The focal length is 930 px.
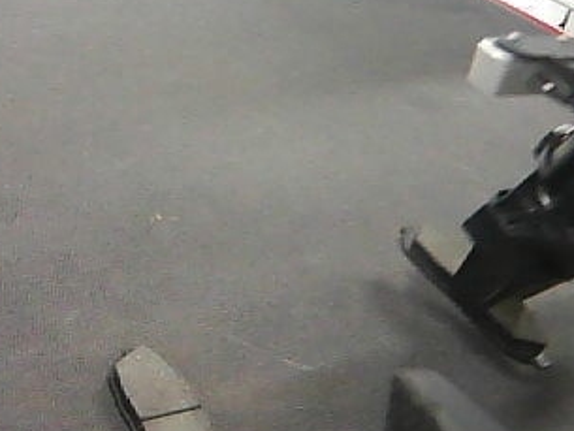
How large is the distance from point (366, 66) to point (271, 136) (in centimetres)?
20.0

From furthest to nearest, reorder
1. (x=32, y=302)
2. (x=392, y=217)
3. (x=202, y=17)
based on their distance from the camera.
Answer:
(x=202, y=17)
(x=392, y=217)
(x=32, y=302)

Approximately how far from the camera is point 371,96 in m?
0.833

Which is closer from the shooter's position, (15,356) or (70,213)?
(15,356)

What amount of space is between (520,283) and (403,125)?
0.962 ft

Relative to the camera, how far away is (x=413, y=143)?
0.770m

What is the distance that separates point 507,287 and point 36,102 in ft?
1.236

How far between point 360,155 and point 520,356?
0.796ft

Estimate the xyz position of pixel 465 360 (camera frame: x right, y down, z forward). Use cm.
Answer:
(10.1, 8.3, 54.5)

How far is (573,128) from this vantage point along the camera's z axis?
0.527 meters

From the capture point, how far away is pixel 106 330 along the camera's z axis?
0.497m

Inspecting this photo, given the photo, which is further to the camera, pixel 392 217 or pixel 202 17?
pixel 202 17

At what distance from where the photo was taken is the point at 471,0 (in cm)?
111.8

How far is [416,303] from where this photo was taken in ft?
1.905

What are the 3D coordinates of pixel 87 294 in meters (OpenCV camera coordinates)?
(-0.113, 0.045, 0.518)

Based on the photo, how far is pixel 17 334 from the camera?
1.572ft

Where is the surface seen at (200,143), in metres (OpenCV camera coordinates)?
(-0.066, -0.054, 0.698)

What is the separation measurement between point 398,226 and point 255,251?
11.5 centimetres

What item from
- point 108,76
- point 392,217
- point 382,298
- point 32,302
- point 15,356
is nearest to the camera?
point 15,356

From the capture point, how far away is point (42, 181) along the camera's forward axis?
1.996 ft

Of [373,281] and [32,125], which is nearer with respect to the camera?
[373,281]

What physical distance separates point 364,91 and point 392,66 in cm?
7.6

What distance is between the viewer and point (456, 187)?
72.0 centimetres
